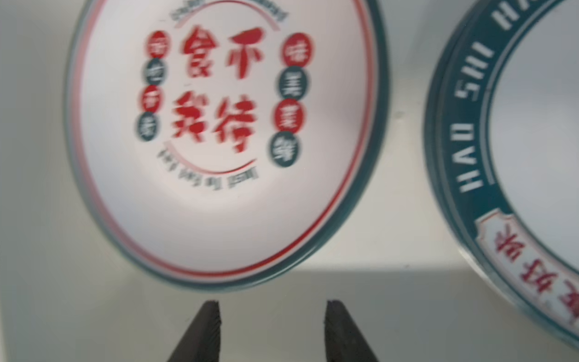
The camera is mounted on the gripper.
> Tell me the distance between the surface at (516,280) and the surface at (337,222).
8.3cm
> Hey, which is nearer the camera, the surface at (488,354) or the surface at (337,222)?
The surface at (337,222)
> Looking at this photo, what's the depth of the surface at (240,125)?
18.0cm
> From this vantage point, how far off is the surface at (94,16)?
19.4cm
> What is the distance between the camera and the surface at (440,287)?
18.5cm
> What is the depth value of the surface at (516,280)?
15.4cm
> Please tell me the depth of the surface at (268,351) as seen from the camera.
22.2cm
